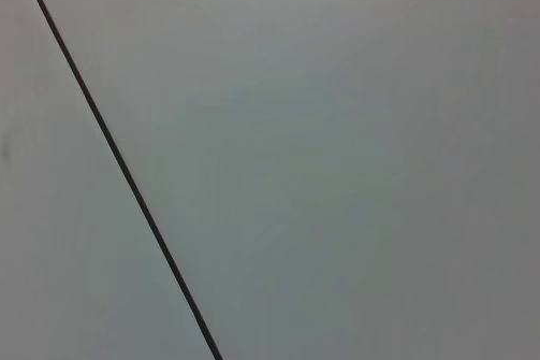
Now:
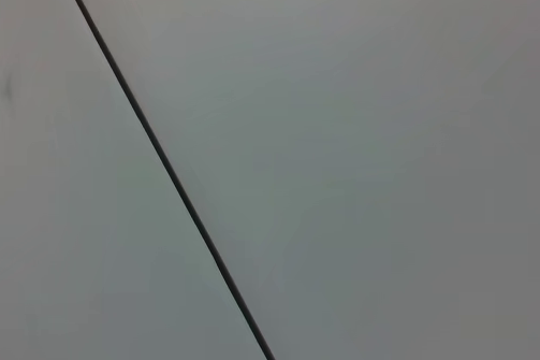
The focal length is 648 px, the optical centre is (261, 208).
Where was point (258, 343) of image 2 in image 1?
out of view
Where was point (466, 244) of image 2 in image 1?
[428, 306]
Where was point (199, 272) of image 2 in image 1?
[179, 328]
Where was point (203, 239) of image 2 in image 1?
[184, 297]
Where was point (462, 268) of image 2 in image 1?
[423, 328]
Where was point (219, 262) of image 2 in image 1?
[198, 319]
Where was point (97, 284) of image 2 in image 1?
[83, 339]
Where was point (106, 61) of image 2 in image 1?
[99, 129]
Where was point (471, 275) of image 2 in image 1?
[432, 336]
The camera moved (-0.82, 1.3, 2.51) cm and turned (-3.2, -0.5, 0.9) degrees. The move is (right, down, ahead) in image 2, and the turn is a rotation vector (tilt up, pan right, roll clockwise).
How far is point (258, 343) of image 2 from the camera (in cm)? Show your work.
Match in image 1: out of view, so can't triangulate
Depth ≈ 29.8 cm
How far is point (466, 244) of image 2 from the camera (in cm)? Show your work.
Match in image 1: (428, 306)
Lens distortion: small
Without the rotation = (428, 306) rotated by (3.2, 0.5, -0.9) degrees = (434, 267)
Disparity in x = 434 - 466 = -32 px
Pixels from centre = 434 - 261 = 173 px
Depth = (focal length * move right - pixels from centre * move ahead) / disparity = (648 * (-0.82) - 173 * 2.51) / (-32) = (-531.36 - 434.23) / (-32) = -965.59 / (-32) = 30.2 cm
